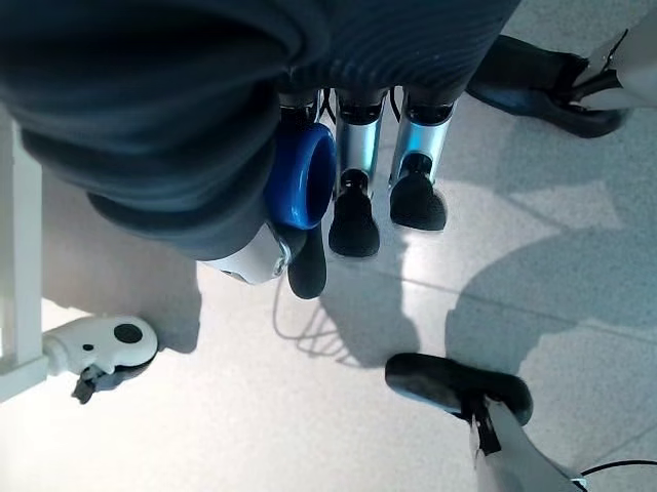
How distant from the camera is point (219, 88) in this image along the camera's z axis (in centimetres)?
5.1

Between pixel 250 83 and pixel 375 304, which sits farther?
pixel 375 304

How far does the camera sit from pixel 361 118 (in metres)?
0.127

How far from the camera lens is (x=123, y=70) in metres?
0.044

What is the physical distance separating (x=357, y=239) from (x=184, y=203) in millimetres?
73

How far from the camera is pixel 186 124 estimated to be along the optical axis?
55 mm

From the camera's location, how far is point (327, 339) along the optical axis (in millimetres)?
488

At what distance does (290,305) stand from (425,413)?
0.841 feet

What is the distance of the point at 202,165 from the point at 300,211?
54 millimetres

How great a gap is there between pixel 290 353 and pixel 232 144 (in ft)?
1.539

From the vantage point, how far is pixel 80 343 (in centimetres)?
44.0

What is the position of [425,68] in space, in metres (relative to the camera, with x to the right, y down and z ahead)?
(0.030, -0.051, 0.086)

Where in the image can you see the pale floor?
(512,255)

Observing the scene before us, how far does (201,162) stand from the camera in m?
0.061

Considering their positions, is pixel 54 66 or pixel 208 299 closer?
pixel 54 66

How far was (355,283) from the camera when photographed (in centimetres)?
46.8

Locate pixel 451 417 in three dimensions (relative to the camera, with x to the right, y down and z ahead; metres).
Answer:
(0.201, 0.229, 0.474)

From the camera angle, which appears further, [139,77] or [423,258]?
[423,258]
